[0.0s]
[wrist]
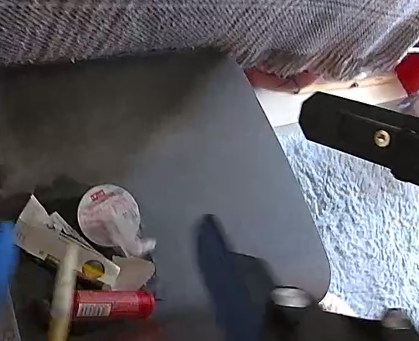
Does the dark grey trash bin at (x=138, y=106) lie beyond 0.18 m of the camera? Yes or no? yes
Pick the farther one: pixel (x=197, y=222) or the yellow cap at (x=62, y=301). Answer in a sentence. Between the yellow cap at (x=62, y=301) and pixel (x=197, y=222), the one that lies farther from the camera is pixel (x=197, y=222).
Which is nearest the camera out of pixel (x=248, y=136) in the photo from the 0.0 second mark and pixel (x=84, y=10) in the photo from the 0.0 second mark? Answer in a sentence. Pixel (x=248, y=136) in the photo from the 0.0 second mark and pixel (x=84, y=10) in the photo from the 0.0 second mark differ in depth, and the closer of them is pixel (x=84, y=10) in the photo from the 0.0 second mark.
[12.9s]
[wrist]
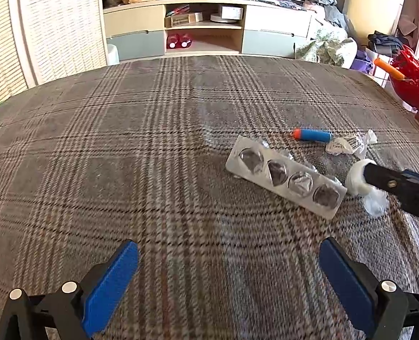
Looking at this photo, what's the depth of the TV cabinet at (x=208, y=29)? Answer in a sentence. The TV cabinet at (x=208, y=29) appears at a camera distance of 1.341 m.
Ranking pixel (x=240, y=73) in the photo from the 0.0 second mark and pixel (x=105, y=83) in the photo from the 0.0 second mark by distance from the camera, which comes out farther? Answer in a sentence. As for pixel (x=240, y=73) in the photo from the 0.0 second mark and pixel (x=105, y=83) in the photo from the 0.0 second mark, the farther away is pixel (x=240, y=73) in the photo from the 0.0 second mark.
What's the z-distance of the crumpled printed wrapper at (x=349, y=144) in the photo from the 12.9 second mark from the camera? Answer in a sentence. The crumpled printed wrapper at (x=349, y=144) in the photo from the 12.9 second mark is at a depth of 0.209 m.
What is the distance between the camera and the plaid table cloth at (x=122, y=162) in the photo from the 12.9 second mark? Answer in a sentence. Looking through the camera, the plaid table cloth at (x=122, y=162) in the photo from the 12.9 second mark is about 0.216 m away.
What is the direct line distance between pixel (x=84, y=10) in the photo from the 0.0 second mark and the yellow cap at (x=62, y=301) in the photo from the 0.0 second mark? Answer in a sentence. distance from pixel (x=84, y=10) in the photo from the 0.0 second mark to the yellow cap at (x=62, y=301) in the photo from the 0.0 second mark is roughly 0.131 m
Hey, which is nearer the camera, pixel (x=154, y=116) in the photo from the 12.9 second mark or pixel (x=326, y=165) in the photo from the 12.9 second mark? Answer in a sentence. Between pixel (x=154, y=116) in the photo from the 12.9 second mark and pixel (x=326, y=165) in the photo from the 12.9 second mark, the one that comes first in depth is pixel (x=326, y=165) in the photo from the 12.9 second mark.
